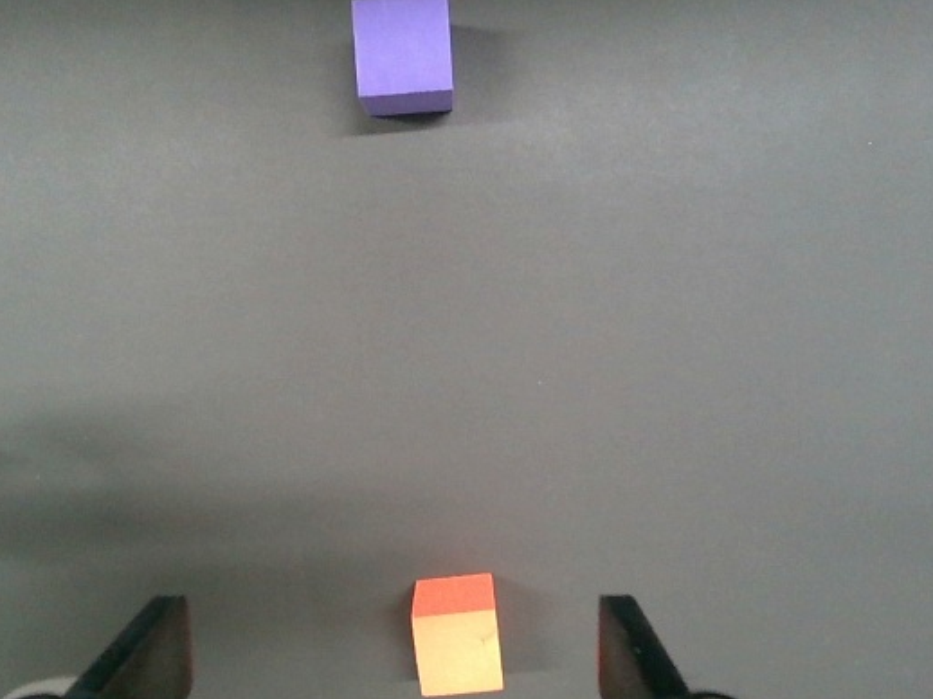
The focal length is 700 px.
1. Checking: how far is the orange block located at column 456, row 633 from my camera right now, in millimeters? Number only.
503
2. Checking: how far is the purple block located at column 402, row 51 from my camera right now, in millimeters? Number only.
440
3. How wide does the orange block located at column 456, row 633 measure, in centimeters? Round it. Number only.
6
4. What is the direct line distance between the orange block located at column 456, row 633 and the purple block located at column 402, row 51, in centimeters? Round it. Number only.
40
